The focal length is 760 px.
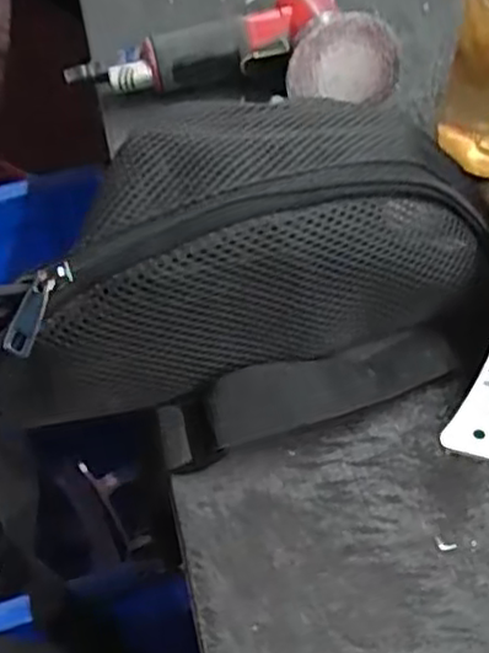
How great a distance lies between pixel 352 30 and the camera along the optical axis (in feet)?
1.50

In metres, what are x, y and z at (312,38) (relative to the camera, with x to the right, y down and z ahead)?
(0.040, -0.163, 0.457)

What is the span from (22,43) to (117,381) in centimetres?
64.3

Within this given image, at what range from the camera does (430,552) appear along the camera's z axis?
0.32 m

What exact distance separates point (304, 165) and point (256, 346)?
82 millimetres

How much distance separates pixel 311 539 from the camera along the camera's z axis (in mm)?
319

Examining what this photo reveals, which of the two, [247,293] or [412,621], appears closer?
[412,621]

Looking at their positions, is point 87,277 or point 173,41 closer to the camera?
point 87,277

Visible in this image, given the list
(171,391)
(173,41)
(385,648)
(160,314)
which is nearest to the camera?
(385,648)

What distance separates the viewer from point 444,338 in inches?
14.76

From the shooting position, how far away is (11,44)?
34.76 inches

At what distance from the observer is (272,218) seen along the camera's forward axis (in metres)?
0.31

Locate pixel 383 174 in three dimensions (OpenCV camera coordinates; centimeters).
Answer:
(6.0, -6.4, 33.3)

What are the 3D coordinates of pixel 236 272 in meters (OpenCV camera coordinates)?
(-0.003, -0.021, 0.317)

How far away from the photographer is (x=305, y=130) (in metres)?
0.35

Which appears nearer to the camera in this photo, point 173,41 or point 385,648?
point 385,648

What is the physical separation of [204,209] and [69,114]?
2.056 feet

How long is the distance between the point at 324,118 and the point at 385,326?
0.10 m

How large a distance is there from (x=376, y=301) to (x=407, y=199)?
48mm

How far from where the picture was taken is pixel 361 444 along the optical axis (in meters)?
0.35

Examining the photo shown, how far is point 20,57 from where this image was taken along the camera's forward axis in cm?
86.5

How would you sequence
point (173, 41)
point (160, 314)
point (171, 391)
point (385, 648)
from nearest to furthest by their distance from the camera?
point (385, 648)
point (160, 314)
point (171, 391)
point (173, 41)

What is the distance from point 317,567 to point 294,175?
16.4 cm
